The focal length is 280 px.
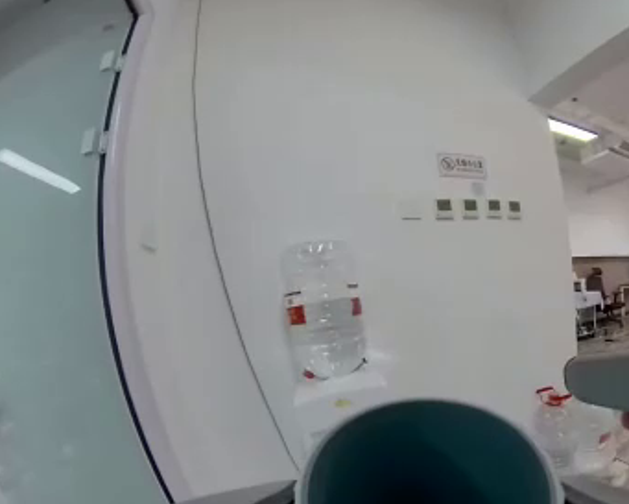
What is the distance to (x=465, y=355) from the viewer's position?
3.555ft

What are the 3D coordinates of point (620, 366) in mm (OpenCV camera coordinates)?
(139, 44, 69)

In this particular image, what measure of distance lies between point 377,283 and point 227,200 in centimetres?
68.9

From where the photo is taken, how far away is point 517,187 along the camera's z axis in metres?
1.25

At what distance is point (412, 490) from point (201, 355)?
117.0 centimetres

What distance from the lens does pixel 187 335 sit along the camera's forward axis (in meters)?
1.11

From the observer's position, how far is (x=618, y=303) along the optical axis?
9.270 ft

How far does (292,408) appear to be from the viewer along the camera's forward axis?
3.444 feet

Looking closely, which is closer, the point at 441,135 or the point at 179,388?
the point at 179,388

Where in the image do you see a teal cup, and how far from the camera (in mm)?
(430, 501), 71 mm

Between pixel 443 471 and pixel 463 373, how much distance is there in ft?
4.15

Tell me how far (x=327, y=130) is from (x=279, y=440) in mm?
1323

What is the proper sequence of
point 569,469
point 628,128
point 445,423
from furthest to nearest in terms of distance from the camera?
point 628,128, point 569,469, point 445,423

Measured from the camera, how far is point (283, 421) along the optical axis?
1040 mm

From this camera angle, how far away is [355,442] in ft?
0.26

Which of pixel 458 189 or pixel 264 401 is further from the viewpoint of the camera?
pixel 458 189

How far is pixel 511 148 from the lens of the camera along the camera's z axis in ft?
4.26

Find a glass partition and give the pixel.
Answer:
(35, 327)

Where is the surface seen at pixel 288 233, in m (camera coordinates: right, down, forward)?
(-0.102, -0.073, 1.188)
